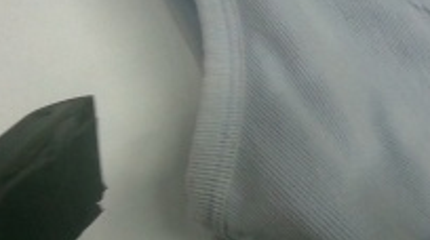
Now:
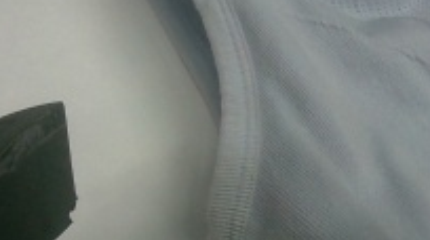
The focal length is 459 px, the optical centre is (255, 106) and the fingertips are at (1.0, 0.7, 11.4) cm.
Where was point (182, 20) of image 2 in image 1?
out of view
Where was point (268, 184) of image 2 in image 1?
[251, 152]
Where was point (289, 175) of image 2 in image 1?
[273, 143]
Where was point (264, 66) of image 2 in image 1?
[251, 19]
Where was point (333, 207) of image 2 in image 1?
[320, 179]
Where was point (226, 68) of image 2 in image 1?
[210, 22]
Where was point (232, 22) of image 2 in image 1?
out of view
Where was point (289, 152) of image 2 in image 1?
[274, 117]
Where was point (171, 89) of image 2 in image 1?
[159, 44]
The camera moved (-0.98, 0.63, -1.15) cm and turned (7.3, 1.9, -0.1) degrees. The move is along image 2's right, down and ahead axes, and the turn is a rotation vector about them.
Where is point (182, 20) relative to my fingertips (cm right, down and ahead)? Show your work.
Same point in image 1: out of view, so can't triangulate
Depth ≈ 24.0 cm
Right of the camera = (x - centre x) · depth / focal length = (182 - 255) · 24.0 / 459 = -3.8 cm
Down from the camera = (y - centre y) · depth / focal length = (20 - 106) · 24.0 / 459 = -4.5 cm
Offset = (right, down, depth) - fingertips = (-3.8, -4.5, 24.0) - (1.0, 0.7, 11.4) = (-4.8, -5.2, 12.6) cm
If I closed now, would that point be between the fingertips? no
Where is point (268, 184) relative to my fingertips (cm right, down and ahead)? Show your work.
Same point in image 1: (251, 152)
Lens distortion: small
With the camera's turn undone = (251, 152) rotated by (-7.3, -1.9, 0.1) degrees = (235, 212)
Parallax in x = 235 - 268 = -33 px
Pixels from centre = 235 - 255 = -20 px
Depth = (focal length · move right - pixels from centre · move ahead) / parallax = (459 · (-0.98) - (-20) · (-1.15)) / (-33) = (-449.82 - 23) / (-33) = -472.82 / (-33) = 14.3 cm
Right of the camera = (x - centre x) · depth / focal length = (268 - 255) · 14.3 / 459 = 0.4 cm
Down from the camera = (y - centre y) · depth / focal length = (184 - 106) · 14.3 / 459 = 2.4 cm
Offset = (right, down, depth) - fingertips = (0.4, 2.4, 14.3) - (1.0, 0.7, 11.4) = (-0.6, 1.7, 2.9) cm
If I closed now, would that point be between the fingertips? no
